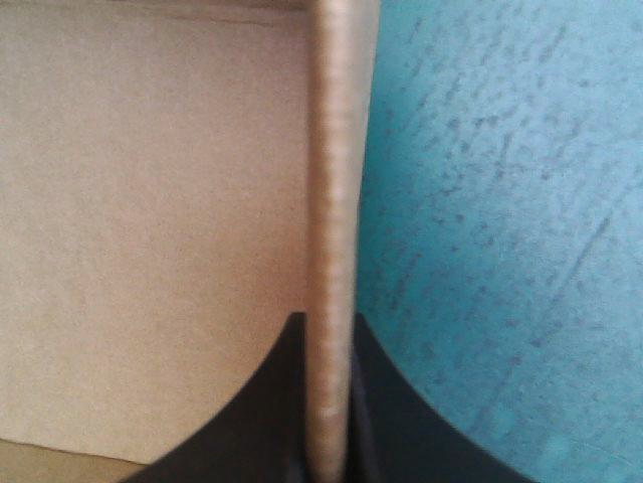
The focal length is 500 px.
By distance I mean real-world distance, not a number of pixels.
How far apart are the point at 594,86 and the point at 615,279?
68 millimetres

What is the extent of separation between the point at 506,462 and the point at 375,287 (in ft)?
0.262

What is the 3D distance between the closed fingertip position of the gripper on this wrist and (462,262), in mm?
86

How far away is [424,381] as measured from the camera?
194 millimetres

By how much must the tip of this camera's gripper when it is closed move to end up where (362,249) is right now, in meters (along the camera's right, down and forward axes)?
(0.015, -0.020, 0.077)

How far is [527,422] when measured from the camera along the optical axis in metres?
0.184

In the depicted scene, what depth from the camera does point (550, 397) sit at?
0.598 feet

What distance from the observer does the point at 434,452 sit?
67 millimetres

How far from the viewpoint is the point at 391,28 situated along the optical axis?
0.194m

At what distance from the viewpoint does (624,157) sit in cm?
17.5

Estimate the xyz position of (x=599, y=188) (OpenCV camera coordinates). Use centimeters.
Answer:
(9.8, -1.0, 17.7)

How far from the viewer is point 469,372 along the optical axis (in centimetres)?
18.9

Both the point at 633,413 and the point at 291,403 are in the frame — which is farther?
the point at 633,413

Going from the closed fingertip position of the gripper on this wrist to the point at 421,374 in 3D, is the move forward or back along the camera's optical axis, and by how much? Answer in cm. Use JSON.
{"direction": "forward", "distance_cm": 7.2}

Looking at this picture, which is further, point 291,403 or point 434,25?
point 434,25

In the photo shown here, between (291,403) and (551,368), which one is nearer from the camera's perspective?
(291,403)

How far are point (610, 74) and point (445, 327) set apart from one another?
108 mm

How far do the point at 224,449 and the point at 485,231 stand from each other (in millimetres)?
144

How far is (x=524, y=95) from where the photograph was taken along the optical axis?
0.598 ft

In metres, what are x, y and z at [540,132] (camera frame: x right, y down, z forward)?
(0.080, -0.031, 0.181)

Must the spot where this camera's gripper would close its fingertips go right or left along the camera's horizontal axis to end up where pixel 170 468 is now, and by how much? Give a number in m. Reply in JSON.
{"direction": "left", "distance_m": 0.019}

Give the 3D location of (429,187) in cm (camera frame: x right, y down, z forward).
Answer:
(4.2, -1.2, 19.1)

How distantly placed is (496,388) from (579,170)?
85mm

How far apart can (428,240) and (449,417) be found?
0.223 feet

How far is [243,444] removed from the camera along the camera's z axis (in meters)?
0.068
